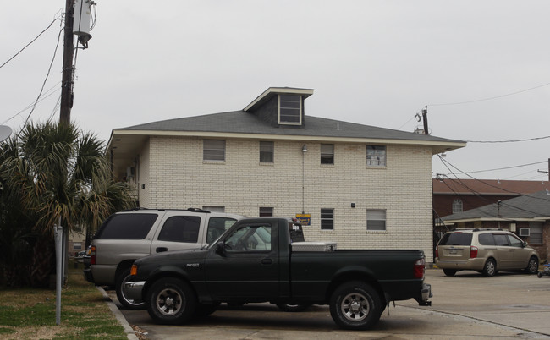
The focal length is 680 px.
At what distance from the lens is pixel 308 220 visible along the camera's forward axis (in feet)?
92.9

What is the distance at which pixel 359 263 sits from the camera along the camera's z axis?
10.5 meters

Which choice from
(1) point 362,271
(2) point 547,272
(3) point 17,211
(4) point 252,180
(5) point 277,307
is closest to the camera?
(1) point 362,271

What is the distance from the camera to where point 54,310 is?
39.2 feet

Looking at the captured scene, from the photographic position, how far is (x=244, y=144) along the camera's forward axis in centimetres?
2841

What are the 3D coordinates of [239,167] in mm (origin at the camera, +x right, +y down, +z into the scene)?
(-1445, -87, 28188)

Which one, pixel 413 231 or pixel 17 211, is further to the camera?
pixel 413 231

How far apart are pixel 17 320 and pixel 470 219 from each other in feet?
99.7

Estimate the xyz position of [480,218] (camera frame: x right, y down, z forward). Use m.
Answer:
(10.64, 2.52, 35.50)

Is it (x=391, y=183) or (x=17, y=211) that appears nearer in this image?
(x=17, y=211)

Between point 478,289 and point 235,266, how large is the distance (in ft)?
32.9

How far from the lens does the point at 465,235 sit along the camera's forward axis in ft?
79.4

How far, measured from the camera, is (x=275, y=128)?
96.3 feet

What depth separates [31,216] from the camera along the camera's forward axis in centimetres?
1652

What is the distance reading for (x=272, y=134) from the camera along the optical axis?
28.1 m

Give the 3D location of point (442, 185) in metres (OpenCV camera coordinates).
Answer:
(14.24, 1.33, 58.06)

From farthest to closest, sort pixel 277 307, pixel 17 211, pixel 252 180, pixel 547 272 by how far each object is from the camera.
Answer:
pixel 252 180, pixel 547 272, pixel 17 211, pixel 277 307

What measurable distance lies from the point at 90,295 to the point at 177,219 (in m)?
3.10

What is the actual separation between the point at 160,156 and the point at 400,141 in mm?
10219

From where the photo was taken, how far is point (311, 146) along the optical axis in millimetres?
29109

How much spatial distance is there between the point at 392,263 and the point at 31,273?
10187 mm

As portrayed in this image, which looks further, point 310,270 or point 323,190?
point 323,190

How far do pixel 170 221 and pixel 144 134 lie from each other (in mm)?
13258
